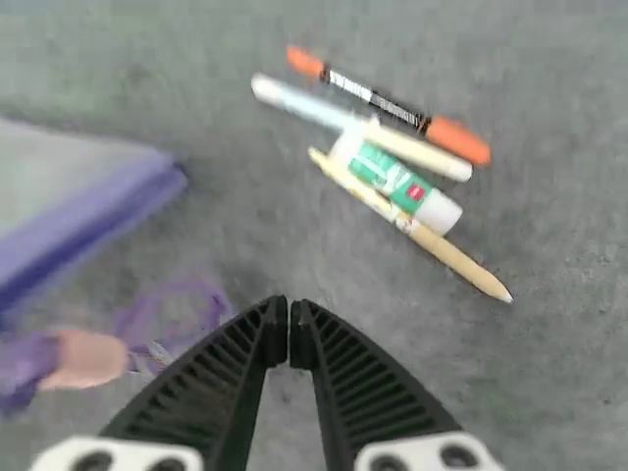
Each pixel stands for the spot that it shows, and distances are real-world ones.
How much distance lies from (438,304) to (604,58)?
0.191 meters

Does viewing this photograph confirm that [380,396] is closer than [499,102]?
Yes

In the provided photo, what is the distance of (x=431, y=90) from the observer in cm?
27.3

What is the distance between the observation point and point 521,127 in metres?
0.269

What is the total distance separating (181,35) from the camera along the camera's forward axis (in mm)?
279

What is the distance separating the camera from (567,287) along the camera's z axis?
25.2 cm

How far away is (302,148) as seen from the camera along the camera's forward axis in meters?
0.264

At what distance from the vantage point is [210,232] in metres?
0.254

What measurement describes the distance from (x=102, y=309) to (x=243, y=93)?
15.0 cm

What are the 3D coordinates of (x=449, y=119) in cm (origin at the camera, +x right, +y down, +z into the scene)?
(7.8, -7.1, 26.9)

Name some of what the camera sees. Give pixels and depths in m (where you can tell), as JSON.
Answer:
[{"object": "glue stick", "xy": [398, 185], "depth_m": 0.251}, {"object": "charm", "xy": [84, 358]}, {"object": "orange marker", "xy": [388, 104], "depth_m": 0.270}, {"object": "pencil", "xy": [436, 245], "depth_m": 0.250}, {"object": "white pen", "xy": [325, 110], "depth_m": 0.268}]

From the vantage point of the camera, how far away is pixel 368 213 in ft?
0.844

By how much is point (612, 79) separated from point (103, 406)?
0.354 m

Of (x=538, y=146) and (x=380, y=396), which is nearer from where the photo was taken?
(x=380, y=396)

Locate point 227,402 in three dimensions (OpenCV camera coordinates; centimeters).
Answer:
(-1.9, 3.3, 8.7)

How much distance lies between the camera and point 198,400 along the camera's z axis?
86mm

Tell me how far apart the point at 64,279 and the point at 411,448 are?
0.236 m
